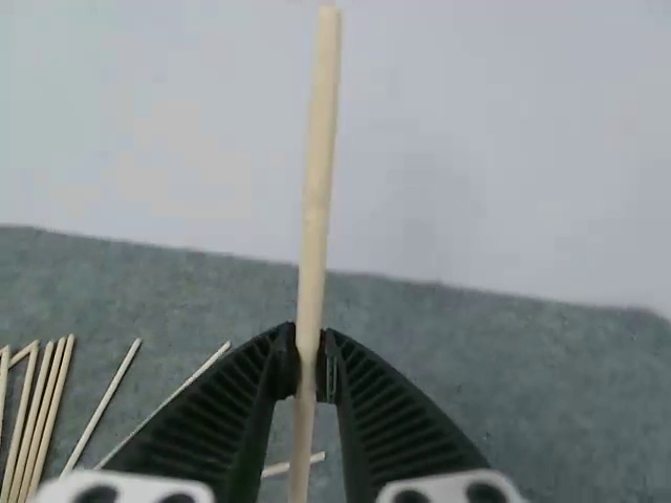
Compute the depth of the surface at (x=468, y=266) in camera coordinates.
23.4 in

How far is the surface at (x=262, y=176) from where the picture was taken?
20.8 in

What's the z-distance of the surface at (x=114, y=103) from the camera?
18.9 in

